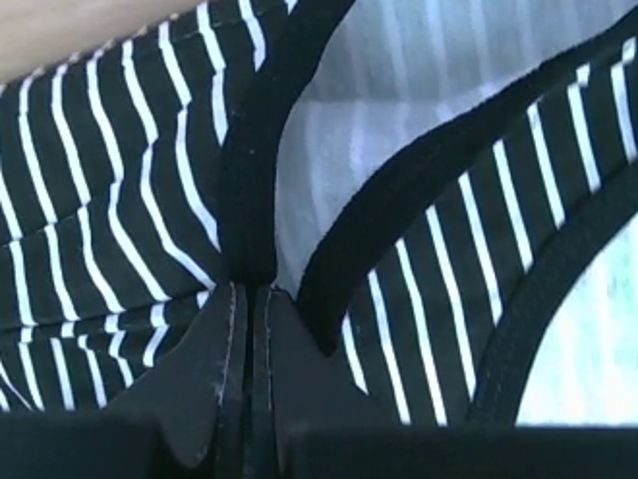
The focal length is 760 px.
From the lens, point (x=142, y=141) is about 18.7 centimetres away.
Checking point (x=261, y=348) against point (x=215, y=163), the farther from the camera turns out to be point (x=215, y=163).
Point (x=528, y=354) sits 18.9 centimetres from the camera.
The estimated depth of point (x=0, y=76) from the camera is 19.2 centimetres.
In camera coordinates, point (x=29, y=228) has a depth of 20.0 centimetres.
